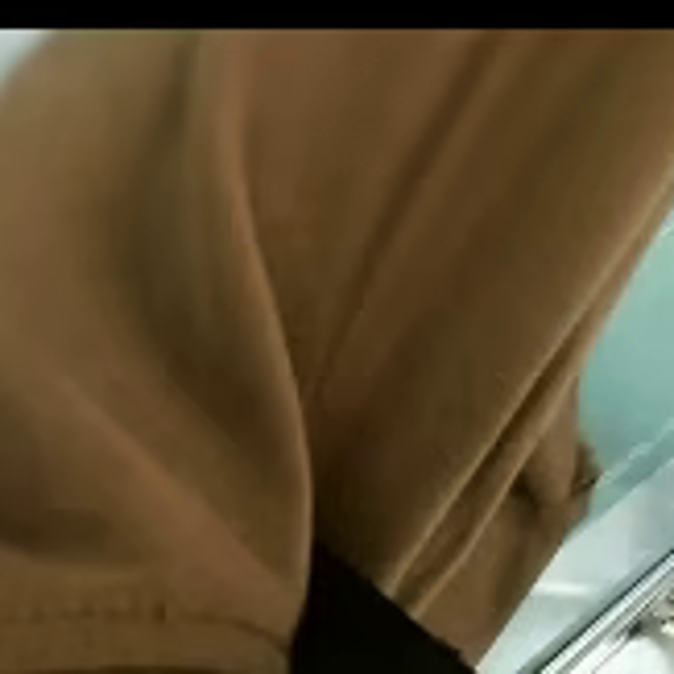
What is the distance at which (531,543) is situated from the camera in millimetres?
547

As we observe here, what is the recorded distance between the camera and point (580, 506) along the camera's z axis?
57.2 cm

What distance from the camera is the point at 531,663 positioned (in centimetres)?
55.5

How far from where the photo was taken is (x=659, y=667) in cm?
62.0

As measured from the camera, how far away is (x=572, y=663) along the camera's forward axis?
0.57 meters

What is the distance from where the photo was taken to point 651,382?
2.012ft

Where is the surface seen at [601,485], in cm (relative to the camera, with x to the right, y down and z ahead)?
(15.4, 8.7, 58.7)

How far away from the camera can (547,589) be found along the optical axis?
22.11 inches

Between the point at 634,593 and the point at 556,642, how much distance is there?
0.230 ft

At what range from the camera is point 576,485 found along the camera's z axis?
0.57 meters

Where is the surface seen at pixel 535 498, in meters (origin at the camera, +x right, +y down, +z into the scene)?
(0.109, 0.089, 0.553)

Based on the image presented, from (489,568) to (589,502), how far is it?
0.08m

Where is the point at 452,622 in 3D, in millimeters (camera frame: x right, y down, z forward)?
(60, 148, 512)

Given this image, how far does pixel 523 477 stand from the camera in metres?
0.55
